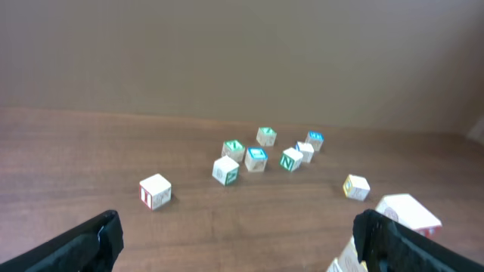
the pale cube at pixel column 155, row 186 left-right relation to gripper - left
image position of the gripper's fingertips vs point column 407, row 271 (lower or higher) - higher
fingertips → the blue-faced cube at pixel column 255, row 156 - 34.5 centimetres
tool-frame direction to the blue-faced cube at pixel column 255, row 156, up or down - down
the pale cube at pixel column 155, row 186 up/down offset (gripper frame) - down by 12.9 centimetres
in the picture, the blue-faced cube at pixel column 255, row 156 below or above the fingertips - above
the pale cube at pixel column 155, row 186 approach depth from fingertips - 19.1 centimetres
